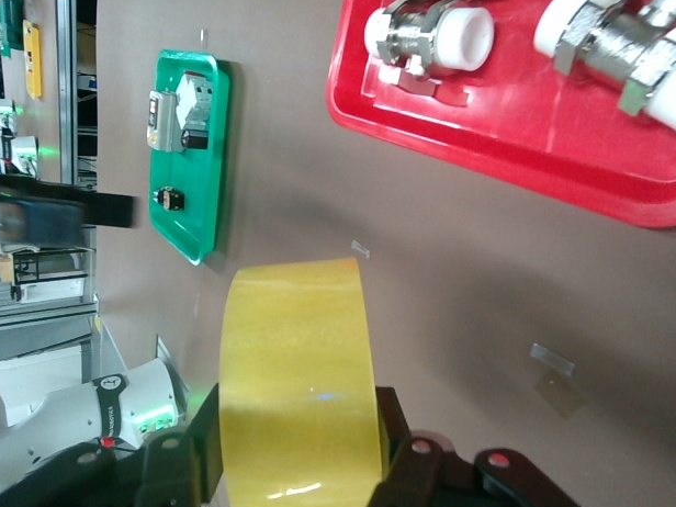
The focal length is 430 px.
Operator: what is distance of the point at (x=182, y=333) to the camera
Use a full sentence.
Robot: Looking through the camera, the point at (x=182, y=333) is about 86.2 centimeters away.
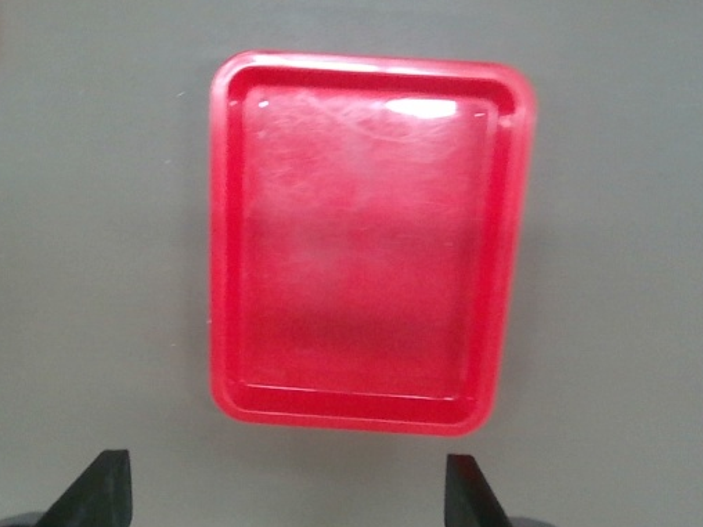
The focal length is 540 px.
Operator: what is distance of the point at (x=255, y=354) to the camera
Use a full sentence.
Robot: Looking through the camera, the point at (x=255, y=354) is about 52.0 centimeters away.
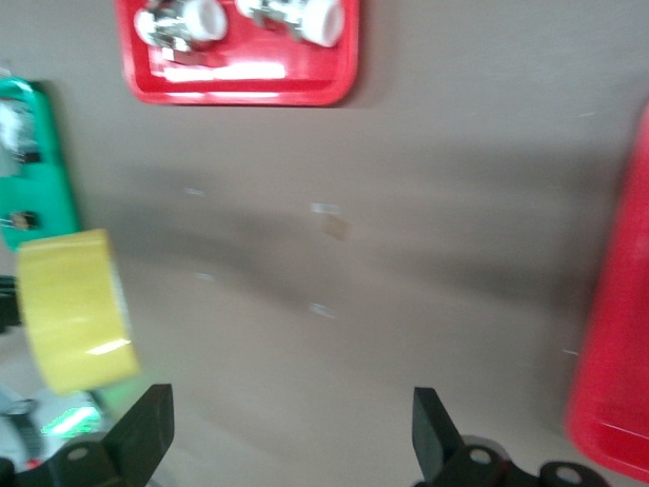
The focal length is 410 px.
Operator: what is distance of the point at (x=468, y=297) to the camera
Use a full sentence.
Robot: Looking through the camera, the point at (x=468, y=297) is about 41.1 centimeters away.
